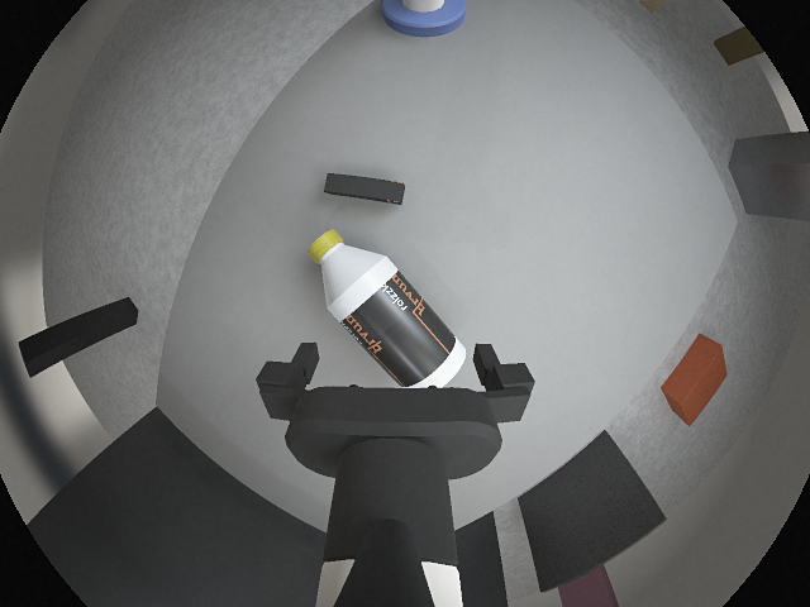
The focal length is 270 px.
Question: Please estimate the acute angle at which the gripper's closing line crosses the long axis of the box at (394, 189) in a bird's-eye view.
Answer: 11 degrees

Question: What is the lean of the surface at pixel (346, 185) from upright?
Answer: 90 degrees

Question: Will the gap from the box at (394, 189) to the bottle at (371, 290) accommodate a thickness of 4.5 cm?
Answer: no

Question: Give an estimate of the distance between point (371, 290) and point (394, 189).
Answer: 8.8 cm

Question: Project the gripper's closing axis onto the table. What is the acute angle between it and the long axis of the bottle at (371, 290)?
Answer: 49 degrees

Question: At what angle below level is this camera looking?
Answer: 74 degrees

